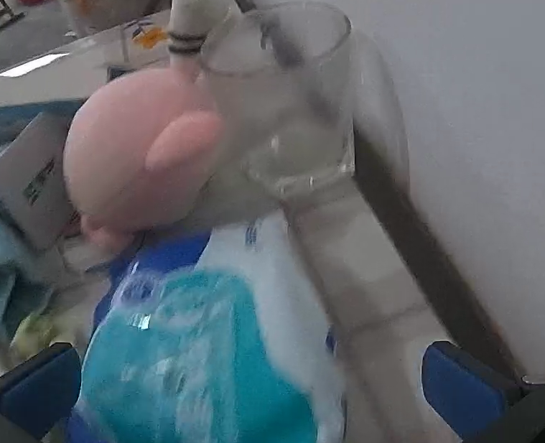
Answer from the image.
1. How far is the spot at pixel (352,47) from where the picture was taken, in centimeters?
26.9 centimeters
